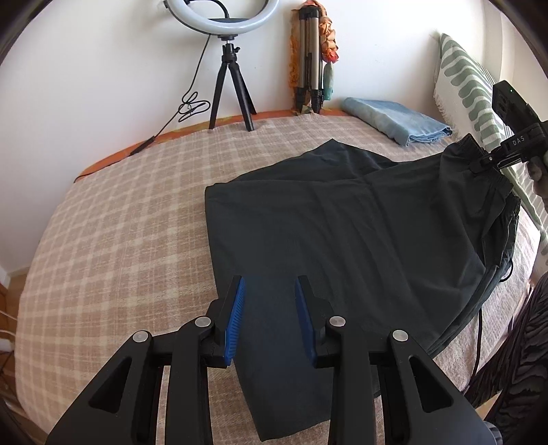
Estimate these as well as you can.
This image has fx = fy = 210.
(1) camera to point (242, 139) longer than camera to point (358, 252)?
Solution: Yes.
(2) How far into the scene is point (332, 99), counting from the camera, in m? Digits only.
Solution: 0.51
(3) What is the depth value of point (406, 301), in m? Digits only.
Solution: 0.14
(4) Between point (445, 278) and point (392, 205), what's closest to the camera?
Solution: point (445, 278)
